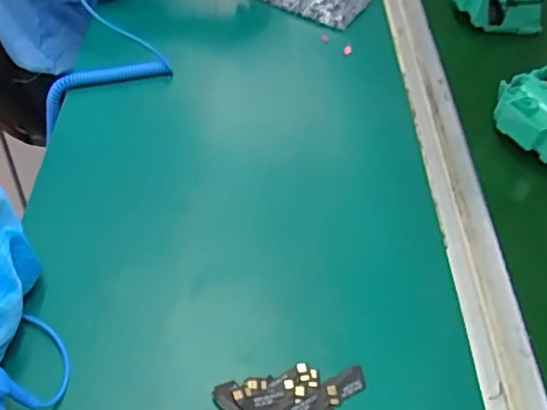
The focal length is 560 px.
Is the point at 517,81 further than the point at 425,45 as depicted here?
No

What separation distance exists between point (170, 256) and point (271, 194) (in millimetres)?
118

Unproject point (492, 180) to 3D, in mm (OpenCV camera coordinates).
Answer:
(180, -20, 508)

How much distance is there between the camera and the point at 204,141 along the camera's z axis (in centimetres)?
58.3

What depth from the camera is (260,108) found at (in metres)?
0.584

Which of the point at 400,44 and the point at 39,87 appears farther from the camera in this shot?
the point at 39,87

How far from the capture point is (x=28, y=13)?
0.639 meters

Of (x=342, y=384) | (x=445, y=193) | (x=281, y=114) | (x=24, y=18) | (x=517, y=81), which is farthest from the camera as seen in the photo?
(x=24, y=18)

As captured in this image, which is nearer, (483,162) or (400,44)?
(483,162)

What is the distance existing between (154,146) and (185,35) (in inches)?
5.48

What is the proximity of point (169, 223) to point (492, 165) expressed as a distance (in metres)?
0.298

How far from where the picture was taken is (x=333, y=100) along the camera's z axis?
1.822 feet

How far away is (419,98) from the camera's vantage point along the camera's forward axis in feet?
1.731

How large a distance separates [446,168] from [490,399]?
0.623 feet

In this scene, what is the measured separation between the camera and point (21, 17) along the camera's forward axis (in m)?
0.647

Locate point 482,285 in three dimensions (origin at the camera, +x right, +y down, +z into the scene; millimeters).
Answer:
(134, 53, 394)

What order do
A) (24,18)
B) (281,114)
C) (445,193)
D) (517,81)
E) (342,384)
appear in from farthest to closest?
(24,18)
(281,114)
(517,81)
(445,193)
(342,384)

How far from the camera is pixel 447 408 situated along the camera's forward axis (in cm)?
34.9

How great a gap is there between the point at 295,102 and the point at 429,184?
7.00 inches

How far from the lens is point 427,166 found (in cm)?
45.8

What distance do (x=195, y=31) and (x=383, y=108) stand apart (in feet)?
0.777

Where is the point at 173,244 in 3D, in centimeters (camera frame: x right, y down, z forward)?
(-10.2, 3.9, 55.5)

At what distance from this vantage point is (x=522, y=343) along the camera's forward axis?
371 millimetres
